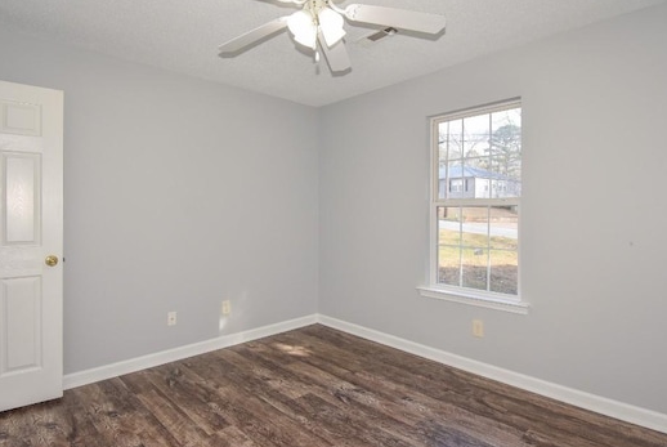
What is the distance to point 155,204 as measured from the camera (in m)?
3.28

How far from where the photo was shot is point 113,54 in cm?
301

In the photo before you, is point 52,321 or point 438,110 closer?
point 52,321

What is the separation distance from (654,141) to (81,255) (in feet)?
12.7

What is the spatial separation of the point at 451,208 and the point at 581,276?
1.11 m

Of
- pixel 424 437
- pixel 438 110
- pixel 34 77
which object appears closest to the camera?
pixel 424 437

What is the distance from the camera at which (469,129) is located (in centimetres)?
337

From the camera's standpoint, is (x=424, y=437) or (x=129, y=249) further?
(x=129, y=249)

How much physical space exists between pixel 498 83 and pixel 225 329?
3.14 meters

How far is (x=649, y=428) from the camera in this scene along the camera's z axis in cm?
240

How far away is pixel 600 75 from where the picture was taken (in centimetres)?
261

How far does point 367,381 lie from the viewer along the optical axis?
9.86ft

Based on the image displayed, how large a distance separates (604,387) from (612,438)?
14.8 inches

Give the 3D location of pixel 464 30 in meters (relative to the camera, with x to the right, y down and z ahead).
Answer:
(0.87, -1.28, 2.69)

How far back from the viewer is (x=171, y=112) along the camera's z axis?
336cm

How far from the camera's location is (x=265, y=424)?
239 cm

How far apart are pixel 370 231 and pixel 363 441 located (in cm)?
213

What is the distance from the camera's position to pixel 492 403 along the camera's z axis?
2684mm

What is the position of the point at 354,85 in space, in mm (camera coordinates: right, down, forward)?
(196, -1304, 3792)

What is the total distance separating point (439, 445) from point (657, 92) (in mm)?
2400

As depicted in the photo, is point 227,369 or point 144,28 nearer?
point 144,28

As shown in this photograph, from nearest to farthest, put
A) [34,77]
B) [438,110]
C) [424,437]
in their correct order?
[424,437] < [34,77] < [438,110]

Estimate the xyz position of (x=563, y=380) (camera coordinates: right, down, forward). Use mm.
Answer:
(1565, 1073, 2757)
